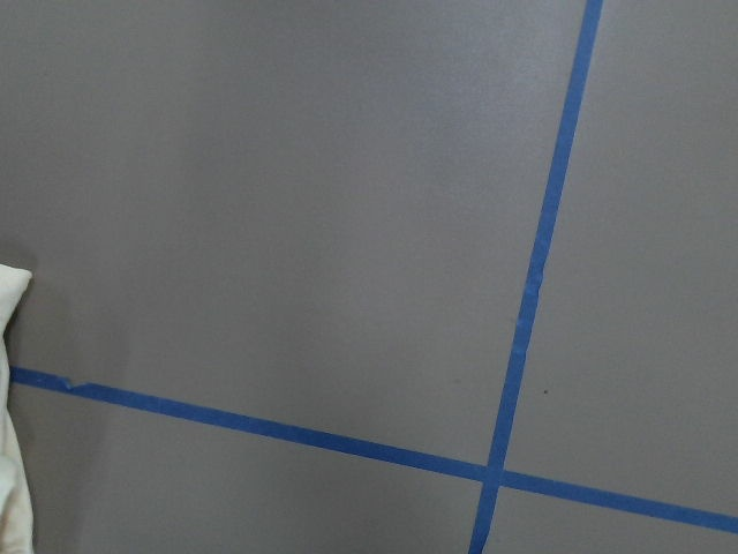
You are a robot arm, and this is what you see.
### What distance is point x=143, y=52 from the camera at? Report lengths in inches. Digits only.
13.0

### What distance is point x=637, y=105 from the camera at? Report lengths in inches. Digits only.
13.0

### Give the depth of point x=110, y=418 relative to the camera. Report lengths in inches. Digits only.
12.8

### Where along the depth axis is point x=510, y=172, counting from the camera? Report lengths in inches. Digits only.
13.0

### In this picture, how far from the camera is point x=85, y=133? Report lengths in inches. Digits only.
12.9

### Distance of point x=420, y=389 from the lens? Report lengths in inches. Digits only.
12.9

